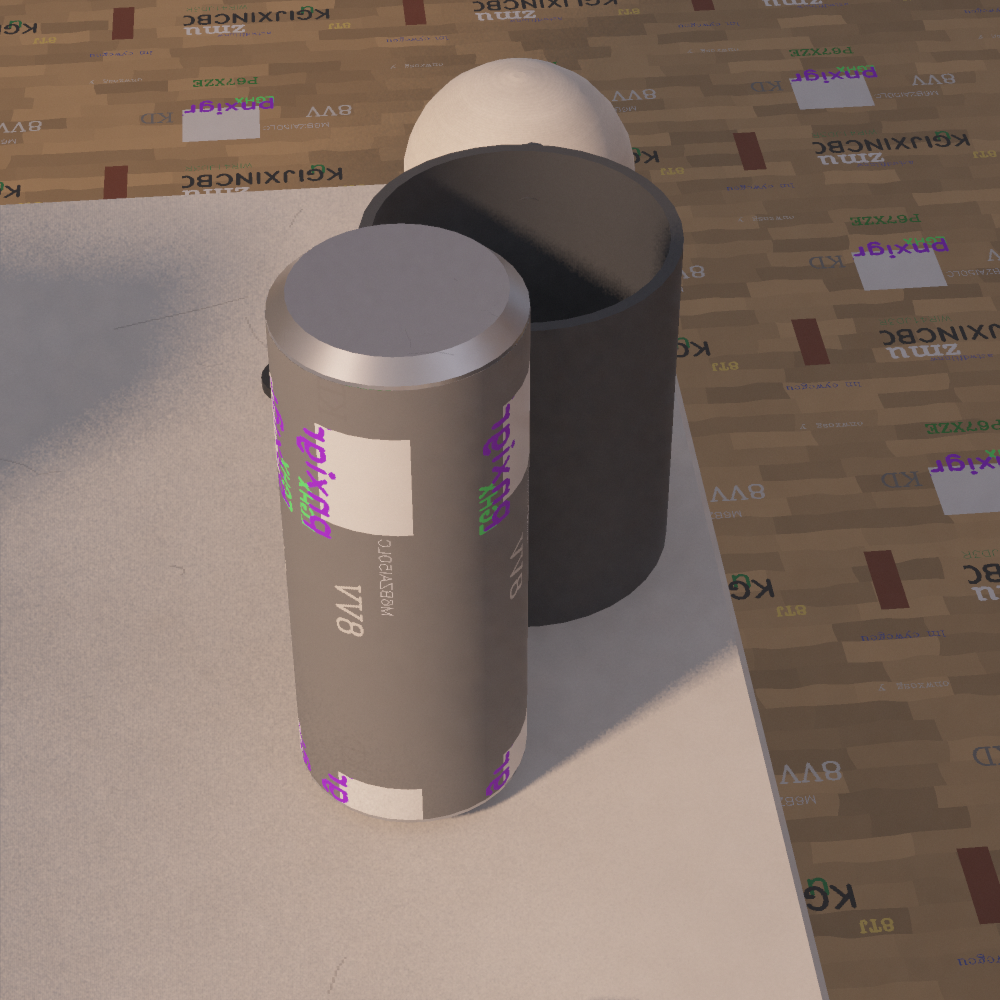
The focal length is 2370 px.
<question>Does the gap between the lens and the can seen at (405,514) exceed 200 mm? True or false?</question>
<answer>true</answer>
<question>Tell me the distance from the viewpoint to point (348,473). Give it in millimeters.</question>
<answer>471 mm</answer>
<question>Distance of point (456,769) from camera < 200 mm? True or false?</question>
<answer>false</answer>
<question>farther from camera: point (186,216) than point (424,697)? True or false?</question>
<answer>true</answer>
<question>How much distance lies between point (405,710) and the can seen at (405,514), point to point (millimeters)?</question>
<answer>57 mm</answer>
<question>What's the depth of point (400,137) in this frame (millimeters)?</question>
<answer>2155 mm</answer>
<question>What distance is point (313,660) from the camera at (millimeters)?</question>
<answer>517 mm</answer>
